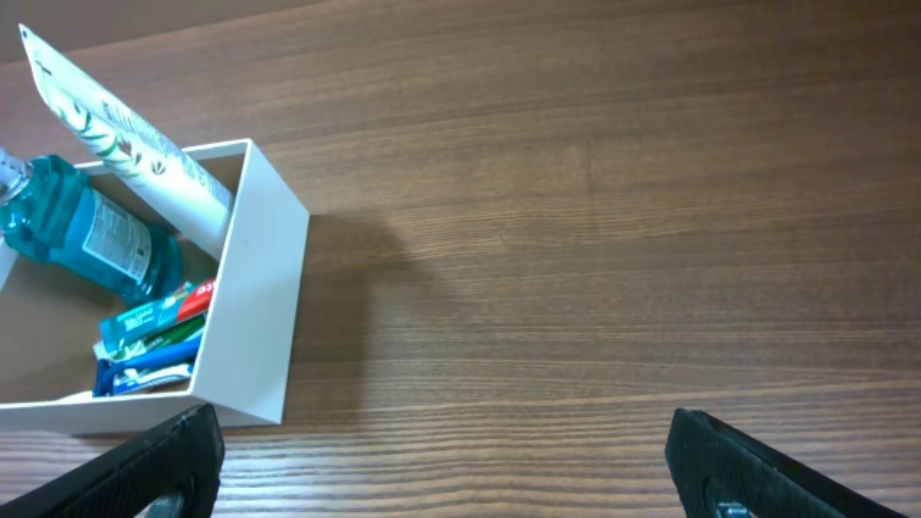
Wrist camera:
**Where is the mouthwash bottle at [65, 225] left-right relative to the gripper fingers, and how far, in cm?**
Left by 26.5 cm.

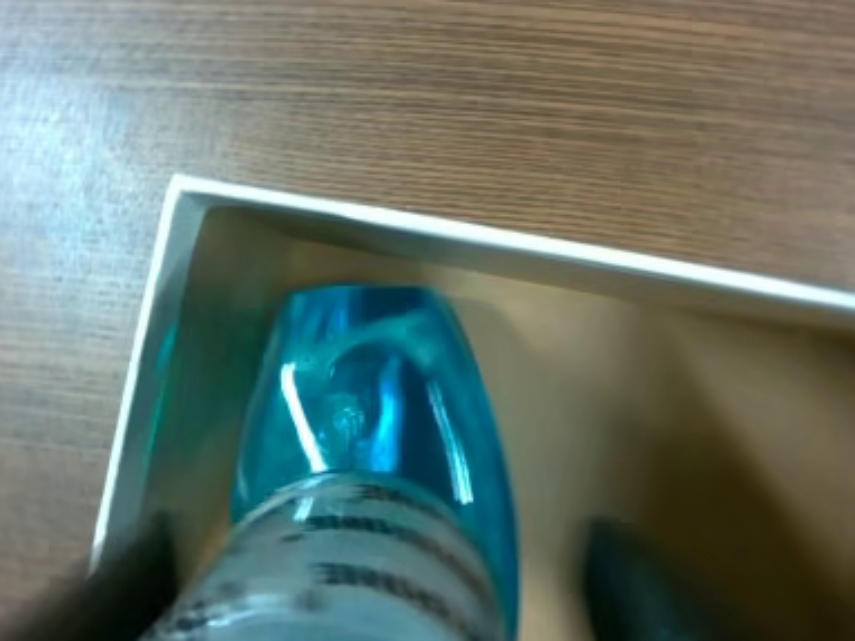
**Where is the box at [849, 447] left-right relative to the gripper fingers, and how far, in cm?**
Right by 13.5 cm.

